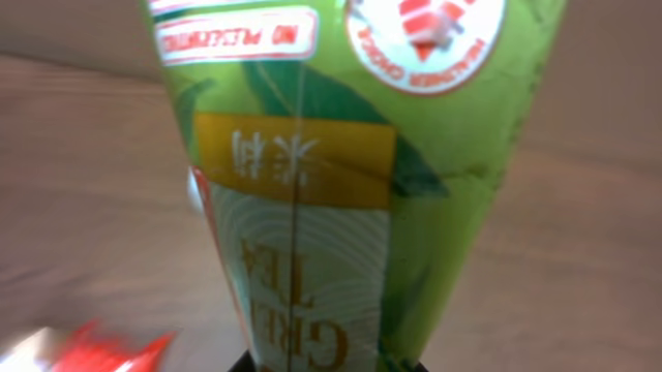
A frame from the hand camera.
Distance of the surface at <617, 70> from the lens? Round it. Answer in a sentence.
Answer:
The surface at <617, 70> appears at a camera distance of 13 in.
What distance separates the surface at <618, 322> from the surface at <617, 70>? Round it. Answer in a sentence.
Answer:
The surface at <617, 70> lies at a distance from the surface at <618, 322> of about 12 in.
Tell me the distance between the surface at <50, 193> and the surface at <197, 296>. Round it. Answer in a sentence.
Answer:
The distance of the surface at <50, 193> from the surface at <197, 296> is about 8 in.
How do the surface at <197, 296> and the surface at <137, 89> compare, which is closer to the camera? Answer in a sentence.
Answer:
Comparing how far the surface at <197, 296> and the surface at <137, 89> are from the camera, the nearer is the surface at <197, 296>.
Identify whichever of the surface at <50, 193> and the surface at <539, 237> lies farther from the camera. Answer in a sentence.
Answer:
Ranking the surface at <50, 193> and the surface at <539, 237> by depth, the farther comes out as the surface at <539, 237>.
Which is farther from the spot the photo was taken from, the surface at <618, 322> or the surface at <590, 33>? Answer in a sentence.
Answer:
Of the two, the surface at <618, 322> and the surface at <590, 33>, the farther is the surface at <618, 322>.
